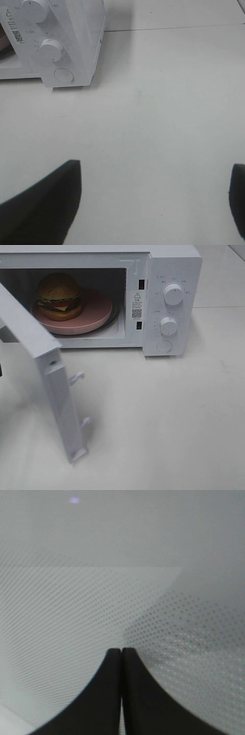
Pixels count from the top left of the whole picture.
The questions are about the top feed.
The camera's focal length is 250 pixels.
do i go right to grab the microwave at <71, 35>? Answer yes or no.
no
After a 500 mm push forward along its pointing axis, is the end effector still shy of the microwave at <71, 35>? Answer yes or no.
no
